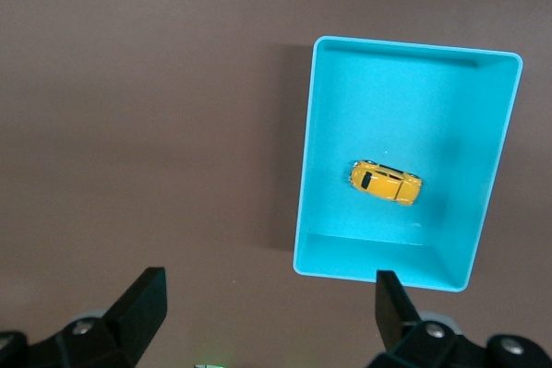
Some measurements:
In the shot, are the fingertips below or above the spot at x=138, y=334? In the shot, the fingertips are above the spot at x=138, y=334.
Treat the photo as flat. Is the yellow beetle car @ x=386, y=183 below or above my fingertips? In the photo, the yellow beetle car @ x=386, y=183 is above the fingertips.
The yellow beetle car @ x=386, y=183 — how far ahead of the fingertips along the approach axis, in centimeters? The yellow beetle car @ x=386, y=183 is 34.7 centimeters ahead.
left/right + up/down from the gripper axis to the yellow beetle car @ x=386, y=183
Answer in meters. Shift 0.141 meters to the right and 0.031 meters down.
